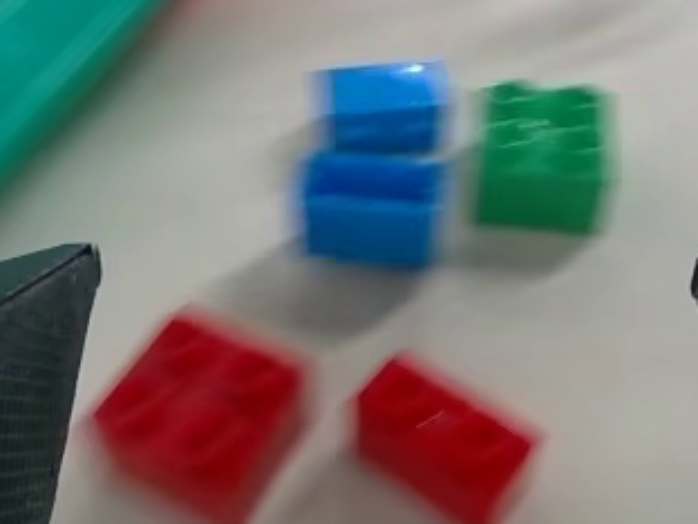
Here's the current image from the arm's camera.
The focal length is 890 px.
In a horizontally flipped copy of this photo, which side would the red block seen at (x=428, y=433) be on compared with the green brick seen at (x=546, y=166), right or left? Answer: right
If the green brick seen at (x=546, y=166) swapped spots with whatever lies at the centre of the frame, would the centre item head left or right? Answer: right
